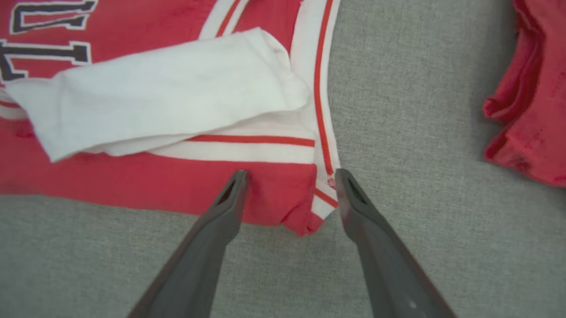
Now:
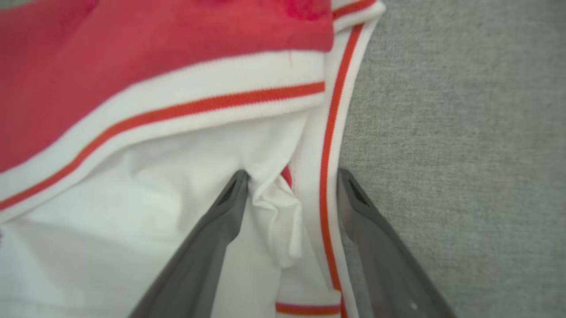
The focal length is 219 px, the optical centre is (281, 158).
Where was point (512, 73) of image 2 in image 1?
[416, 166]
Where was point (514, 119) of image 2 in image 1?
[416, 196]
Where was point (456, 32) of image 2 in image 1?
[384, 133]
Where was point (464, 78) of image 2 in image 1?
[386, 165]
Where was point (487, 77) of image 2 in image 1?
[401, 166]
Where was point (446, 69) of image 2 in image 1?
[375, 157]
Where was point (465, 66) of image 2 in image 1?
[388, 156]
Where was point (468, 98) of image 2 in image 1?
[387, 179]
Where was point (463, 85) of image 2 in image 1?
[385, 169]
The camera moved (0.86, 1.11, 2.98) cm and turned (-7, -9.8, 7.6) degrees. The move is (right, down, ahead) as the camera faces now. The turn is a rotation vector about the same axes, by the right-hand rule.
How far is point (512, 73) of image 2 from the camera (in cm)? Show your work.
Same point in image 1: (416, 166)
Lens distortion: too large to triangulate
Depth by eye ≈ 8.0 cm
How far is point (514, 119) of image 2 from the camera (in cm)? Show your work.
Same point in image 1: (416, 196)
Lens distortion: too large to triangulate
Depth by eye ≈ 8.1 cm
